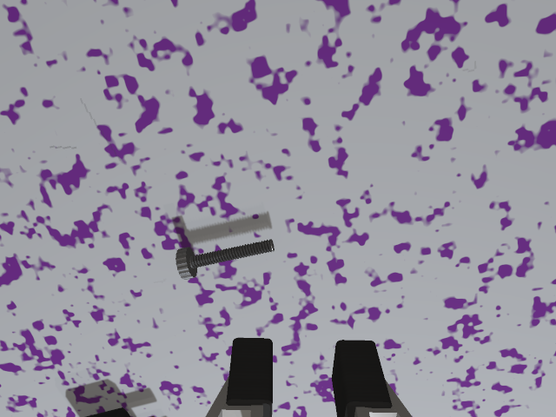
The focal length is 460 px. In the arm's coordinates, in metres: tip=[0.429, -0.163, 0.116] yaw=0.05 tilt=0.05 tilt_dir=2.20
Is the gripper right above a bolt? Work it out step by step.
Bolt: at (194, 261)
Spot straight below the gripper: (295, 199)
Offset right in the picture ~ -0.044 m
Offset up in the picture ~ -0.028 m
Picture right, in the arm's axes = (cos(yaw), sin(yaw)) = (cos(0.05), sin(0.05)) = (0.999, 0.050)
Picture up, in the arm's axes = (-sin(yaw), cos(yaw)) = (-0.050, 0.999)
Move = offset right * picture right + offset up * picture up = -0.044 * (0.999, 0.050) + (-0.028) * (-0.050, 0.999) = (-0.043, -0.030) m
New position = tip + move = (0.429, -0.163) + (-0.043, -0.030) = (0.386, -0.193) m
Distance to move = sqrt((-0.043)**2 + (-0.030)**2) = 0.052 m
Lined up (within 0.02 m)? 0.052 >= 0.02, so no
